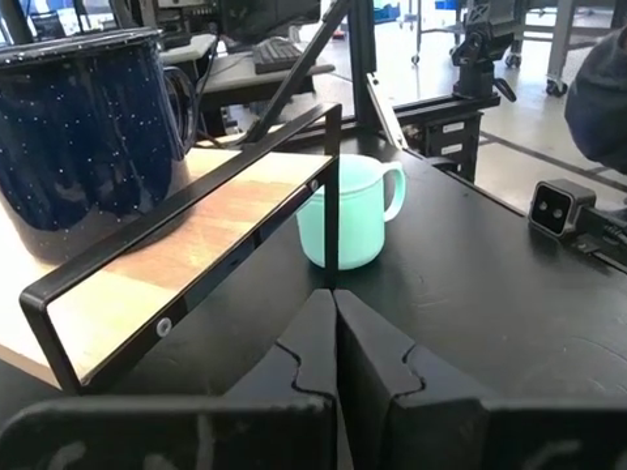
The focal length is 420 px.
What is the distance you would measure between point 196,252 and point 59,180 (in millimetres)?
65

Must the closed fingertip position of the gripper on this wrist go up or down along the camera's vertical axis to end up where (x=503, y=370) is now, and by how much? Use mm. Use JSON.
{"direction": "down", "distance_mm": 76}

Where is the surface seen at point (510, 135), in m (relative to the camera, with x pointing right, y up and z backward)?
(1.567, 0.799, -3.442)

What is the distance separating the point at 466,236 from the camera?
0.460 meters

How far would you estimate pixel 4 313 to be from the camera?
16.6 centimetres

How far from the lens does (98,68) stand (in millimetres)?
157

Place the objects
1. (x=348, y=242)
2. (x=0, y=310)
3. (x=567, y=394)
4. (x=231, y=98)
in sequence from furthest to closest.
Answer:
(x=231, y=98)
(x=348, y=242)
(x=567, y=394)
(x=0, y=310)

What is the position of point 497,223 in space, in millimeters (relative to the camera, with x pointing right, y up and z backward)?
(203, 12, -476)

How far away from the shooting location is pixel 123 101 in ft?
0.555

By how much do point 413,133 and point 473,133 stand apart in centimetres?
14.7

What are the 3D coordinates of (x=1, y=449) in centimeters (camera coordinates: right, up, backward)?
(-2.7, -1.8, -3.5)

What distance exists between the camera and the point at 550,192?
0.429 meters

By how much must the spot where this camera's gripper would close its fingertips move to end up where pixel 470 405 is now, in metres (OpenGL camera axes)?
(0.010, 0.004, 0.069)

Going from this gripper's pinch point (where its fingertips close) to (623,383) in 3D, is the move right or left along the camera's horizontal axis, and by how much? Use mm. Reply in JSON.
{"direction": "right", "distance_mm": 200}

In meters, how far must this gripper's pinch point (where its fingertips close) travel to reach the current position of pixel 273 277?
0.332

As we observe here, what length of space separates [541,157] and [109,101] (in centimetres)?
330.9

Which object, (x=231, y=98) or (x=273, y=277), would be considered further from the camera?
(x=231, y=98)

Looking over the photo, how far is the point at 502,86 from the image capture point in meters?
0.924

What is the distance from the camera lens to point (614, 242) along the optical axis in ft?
1.275

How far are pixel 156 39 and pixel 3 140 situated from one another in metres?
0.074

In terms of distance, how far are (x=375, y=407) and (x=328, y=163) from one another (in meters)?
0.218

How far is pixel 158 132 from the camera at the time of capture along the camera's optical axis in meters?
0.189

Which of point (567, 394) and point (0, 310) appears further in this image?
point (567, 394)

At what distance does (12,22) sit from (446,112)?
1.058 m

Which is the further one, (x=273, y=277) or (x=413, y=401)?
(x=273, y=277)

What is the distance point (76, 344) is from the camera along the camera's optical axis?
0.147 metres

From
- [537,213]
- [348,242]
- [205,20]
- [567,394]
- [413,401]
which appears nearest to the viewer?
[413,401]
